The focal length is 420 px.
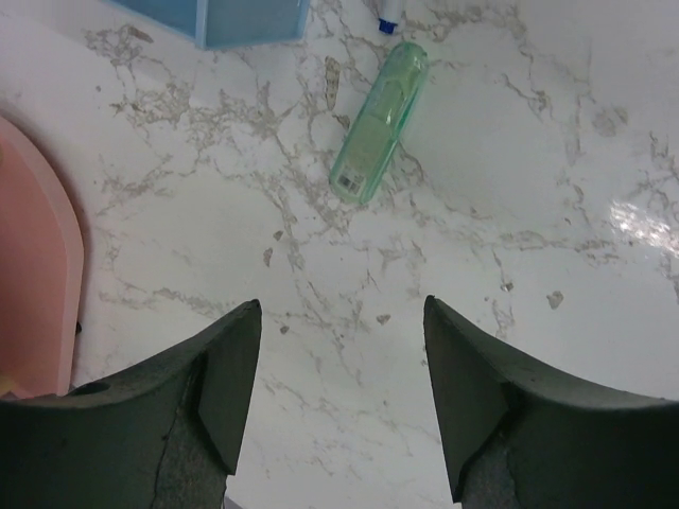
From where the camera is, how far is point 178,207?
1.022 feet

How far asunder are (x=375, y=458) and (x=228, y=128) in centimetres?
27.8

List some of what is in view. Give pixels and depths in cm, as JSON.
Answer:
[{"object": "blue-capped marker", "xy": [389, 16], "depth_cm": 19.1}, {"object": "marble table", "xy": [552, 351], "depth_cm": 23.7}]

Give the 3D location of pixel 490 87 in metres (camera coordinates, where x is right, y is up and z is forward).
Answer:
(0.068, 0.079, 0.193)

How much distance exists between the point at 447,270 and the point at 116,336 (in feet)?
1.187

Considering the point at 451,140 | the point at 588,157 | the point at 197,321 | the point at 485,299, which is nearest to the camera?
the point at 588,157

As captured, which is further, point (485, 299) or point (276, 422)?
point (276, 422)

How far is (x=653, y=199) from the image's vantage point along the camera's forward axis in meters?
0.185

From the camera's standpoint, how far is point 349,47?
0.212m

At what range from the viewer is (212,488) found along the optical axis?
96mm

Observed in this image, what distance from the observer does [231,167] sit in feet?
0.904

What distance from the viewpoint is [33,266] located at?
384mm

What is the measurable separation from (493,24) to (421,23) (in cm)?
3.3

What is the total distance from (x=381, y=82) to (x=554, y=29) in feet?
0.253

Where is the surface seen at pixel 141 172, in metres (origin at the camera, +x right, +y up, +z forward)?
(-0.154, 0.063, 0.313)

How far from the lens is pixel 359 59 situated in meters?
0.212

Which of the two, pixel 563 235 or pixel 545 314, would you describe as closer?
pixel 563 235

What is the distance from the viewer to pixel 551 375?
81 millimetres
